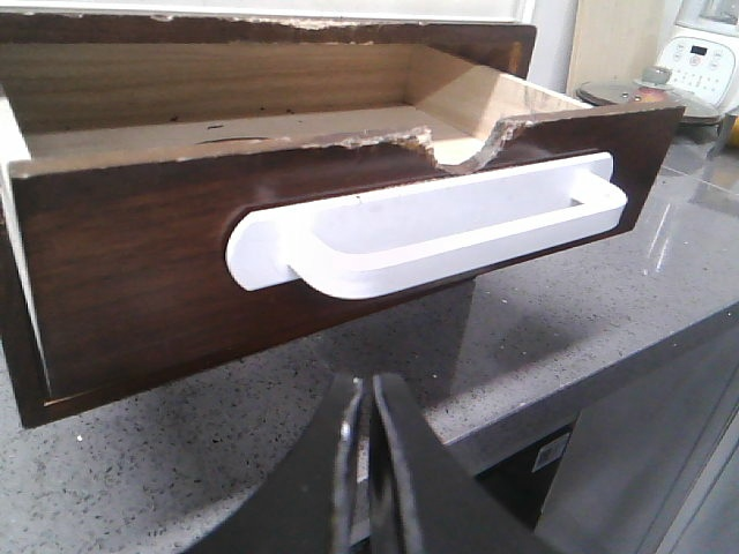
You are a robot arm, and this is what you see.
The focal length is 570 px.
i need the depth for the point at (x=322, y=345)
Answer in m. approximately 0.390 m
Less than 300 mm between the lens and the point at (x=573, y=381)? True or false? false
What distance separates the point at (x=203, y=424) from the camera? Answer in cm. approximately 32.0 cm
